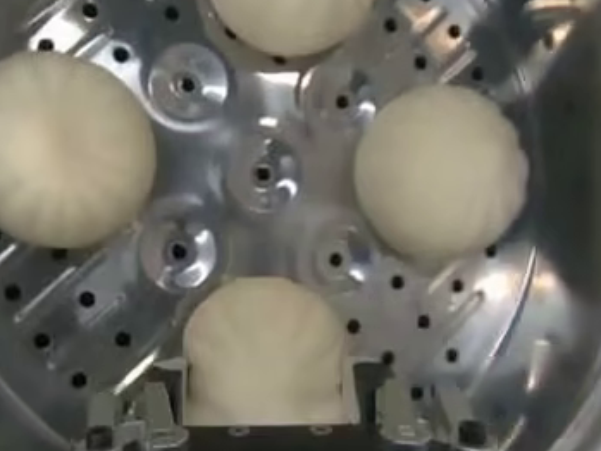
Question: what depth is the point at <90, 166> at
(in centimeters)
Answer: 19.7 cm

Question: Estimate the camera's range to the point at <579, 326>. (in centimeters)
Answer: 23.8 cm

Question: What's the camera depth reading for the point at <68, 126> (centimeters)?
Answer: 19.2 cm

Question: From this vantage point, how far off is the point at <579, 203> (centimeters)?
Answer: 25.8 cm

